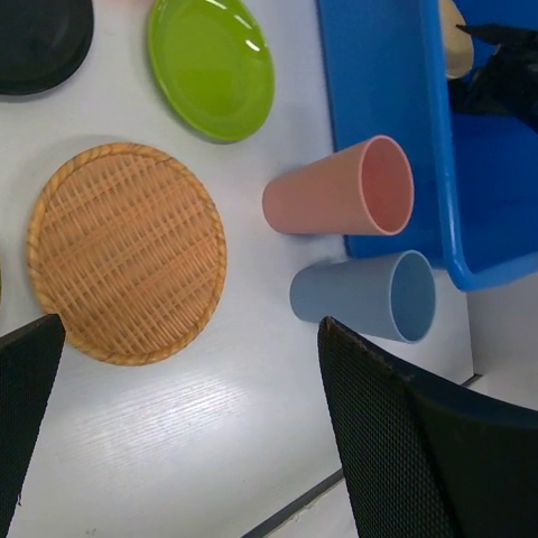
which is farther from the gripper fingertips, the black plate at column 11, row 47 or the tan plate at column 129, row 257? the black plate
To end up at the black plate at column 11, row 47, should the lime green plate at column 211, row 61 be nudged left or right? left
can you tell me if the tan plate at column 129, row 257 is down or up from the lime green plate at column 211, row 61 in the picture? down
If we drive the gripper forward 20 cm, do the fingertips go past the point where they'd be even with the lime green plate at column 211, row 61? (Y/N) N
